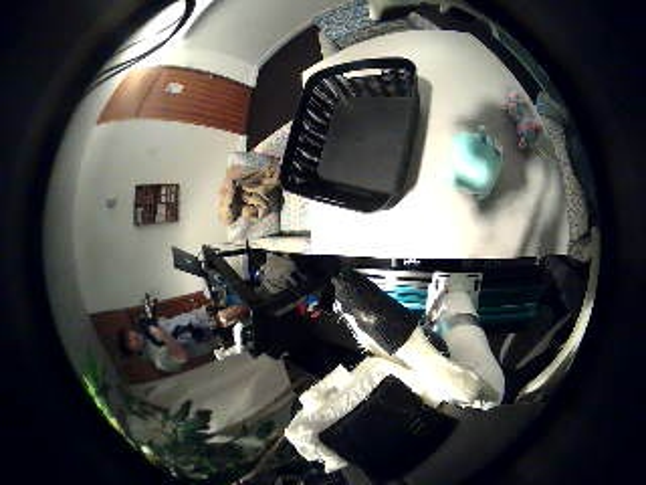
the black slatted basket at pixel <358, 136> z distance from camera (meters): 0.370
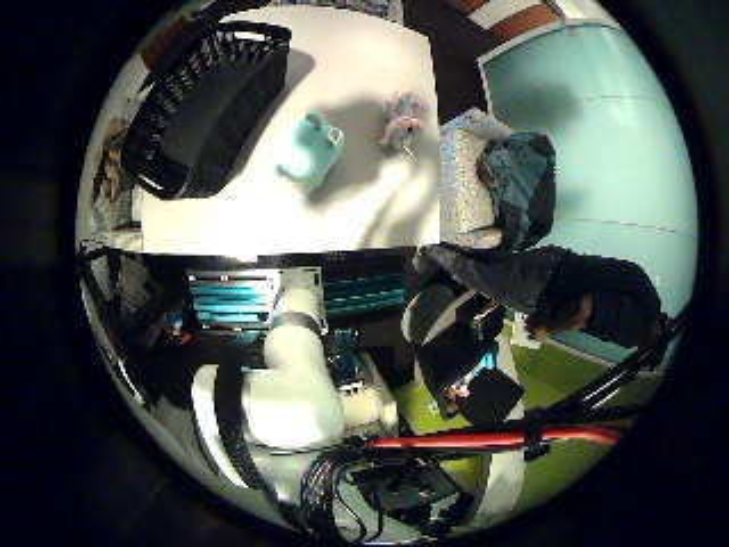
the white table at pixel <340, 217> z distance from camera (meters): 0.362
